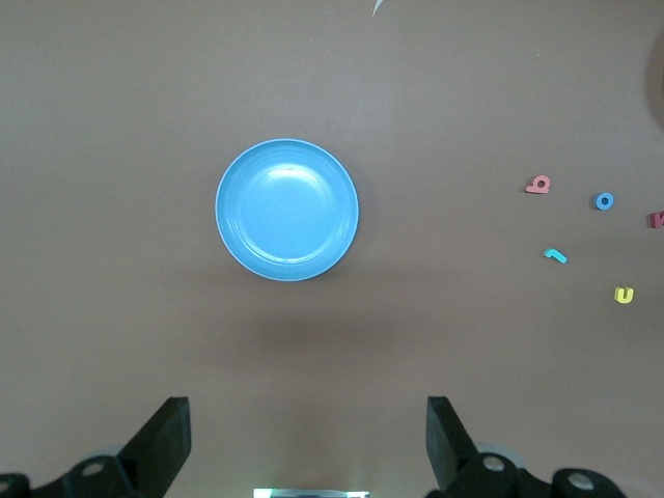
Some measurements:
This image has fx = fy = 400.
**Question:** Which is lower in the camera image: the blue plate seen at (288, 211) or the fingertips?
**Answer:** the fingertips

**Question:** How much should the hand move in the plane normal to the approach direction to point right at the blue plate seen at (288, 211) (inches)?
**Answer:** 2.2 inches to the left / 3.4 inches up

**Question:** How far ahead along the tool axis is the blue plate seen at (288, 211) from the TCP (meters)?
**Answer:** ~0.419 meters

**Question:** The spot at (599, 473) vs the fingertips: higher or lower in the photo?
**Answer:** lower

